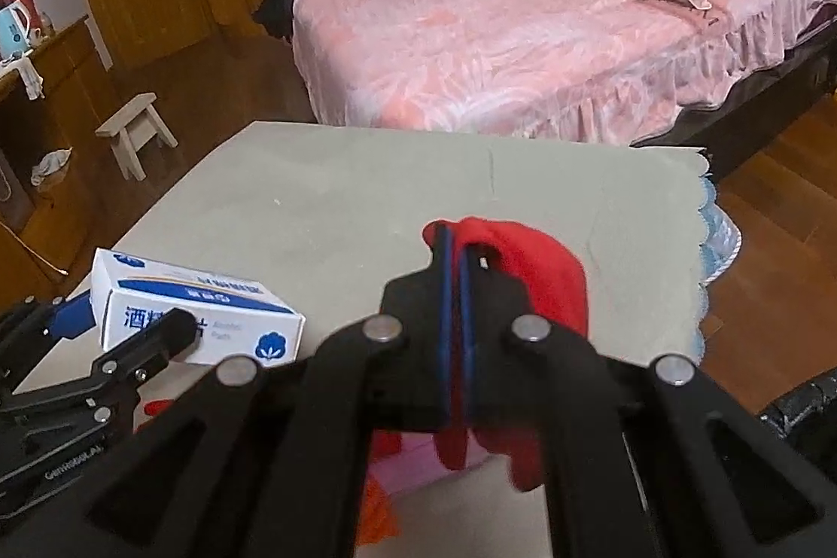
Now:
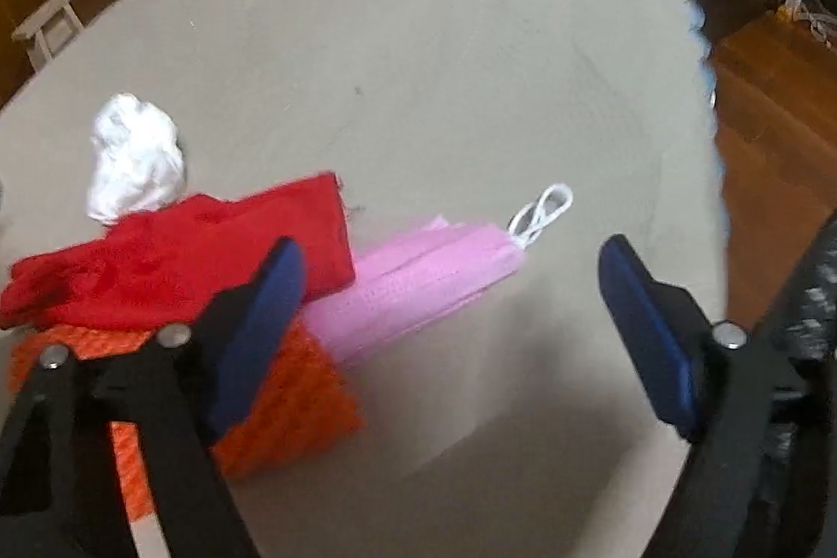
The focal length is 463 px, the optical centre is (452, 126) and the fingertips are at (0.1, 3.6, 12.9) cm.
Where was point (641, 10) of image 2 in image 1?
[657, 200]
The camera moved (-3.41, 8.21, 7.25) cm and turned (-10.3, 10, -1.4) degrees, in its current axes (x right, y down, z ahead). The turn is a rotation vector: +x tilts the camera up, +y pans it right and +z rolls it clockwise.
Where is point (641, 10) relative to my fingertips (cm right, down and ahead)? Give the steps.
Match in image 1: (657, 200)
Lens distortion: too large to triangulate
Depth by eye ≈ 31.4 cm
Right of the camera ≈ 13.9 cm
Down from the camera ≈ -8.6 cm
Offset = (right, down, depth) - fingertips = (13.9, -8.6, 31.4) - (0.1, 3.6, 12.9) = (13.8, -12.2, 18.5) cm
Between the fingers? no
